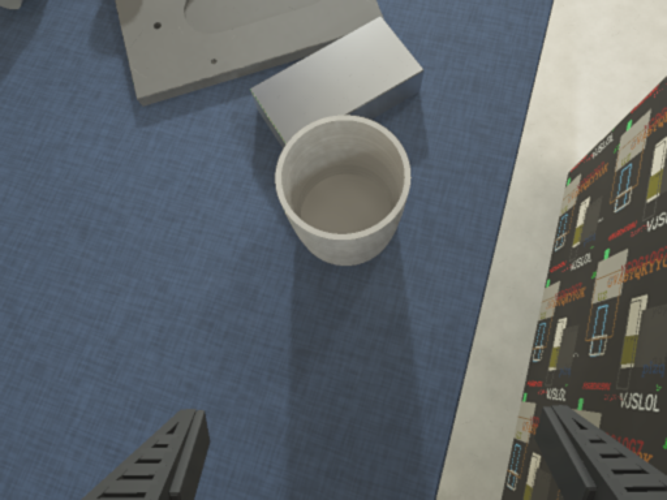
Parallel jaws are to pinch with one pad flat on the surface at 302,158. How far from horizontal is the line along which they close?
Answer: 1 degree.
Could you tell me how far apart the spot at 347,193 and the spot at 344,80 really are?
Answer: 8.3 cm.
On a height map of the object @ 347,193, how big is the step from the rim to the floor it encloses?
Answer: 7.1 cm.
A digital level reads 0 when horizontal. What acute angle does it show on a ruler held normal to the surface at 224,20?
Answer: 90 degrees.
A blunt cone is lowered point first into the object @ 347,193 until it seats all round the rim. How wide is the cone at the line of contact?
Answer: 7.2 cm.
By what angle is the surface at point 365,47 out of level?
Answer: 0 degrees.
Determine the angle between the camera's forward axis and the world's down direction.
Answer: 16 degrees.
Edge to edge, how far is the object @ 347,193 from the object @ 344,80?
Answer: 1.9 cm.
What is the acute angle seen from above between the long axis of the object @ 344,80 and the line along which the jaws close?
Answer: 31 degrees.
